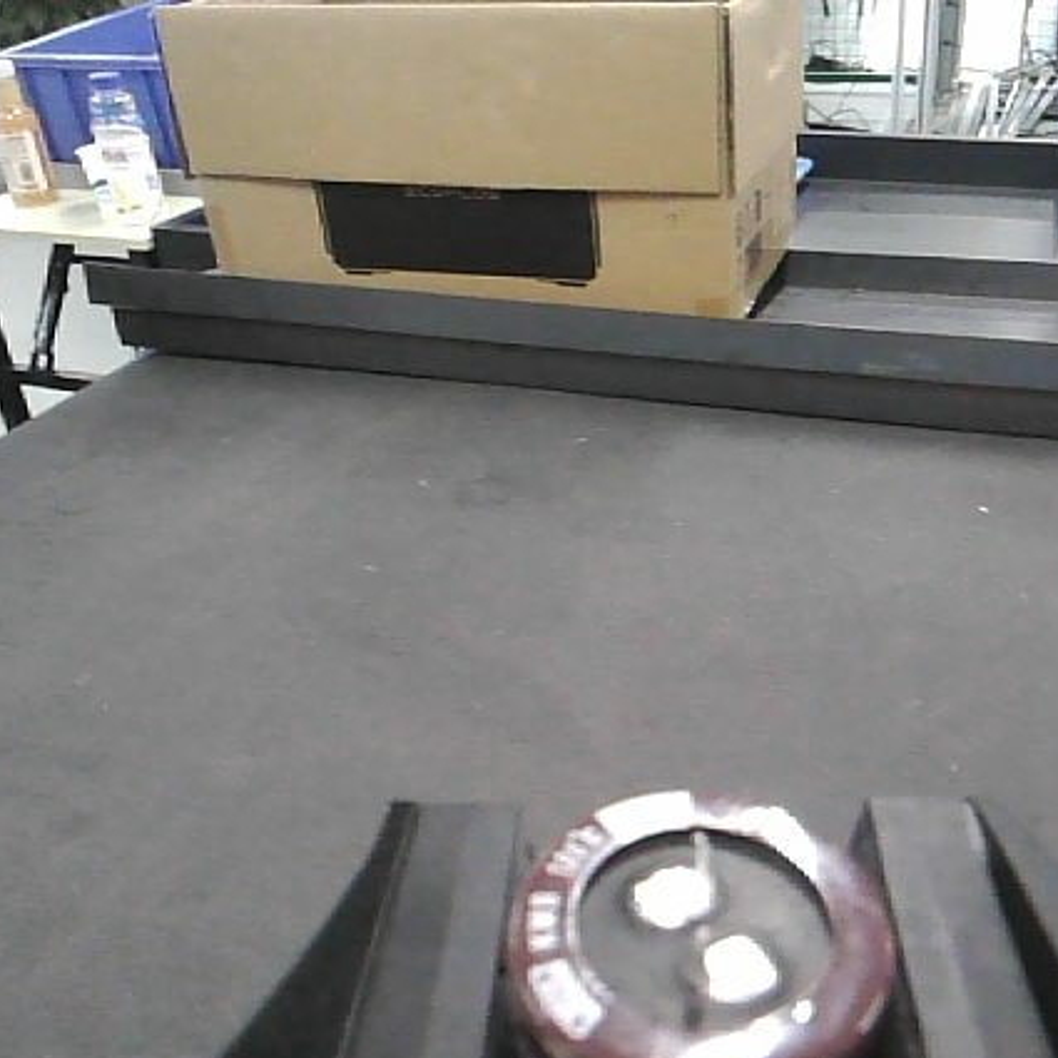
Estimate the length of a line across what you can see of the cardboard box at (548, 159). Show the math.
True size ≈ 51.6 cm
Edges: (190, 159), (795, 159)
Apparent size = 795 − 190 = 605 px
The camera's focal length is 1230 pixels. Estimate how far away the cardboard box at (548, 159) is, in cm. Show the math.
Depth = focal length × true size / apparent size = 1230 × 51.6 / 605 = 104.9 cm
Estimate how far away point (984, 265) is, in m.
1.115
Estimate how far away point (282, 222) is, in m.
1.070
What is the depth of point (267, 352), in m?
1.102
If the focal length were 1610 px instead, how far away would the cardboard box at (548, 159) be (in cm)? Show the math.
Depth = focal length × true size / apparent size = 1610 × 51.6 / 605 = 137.3 cm
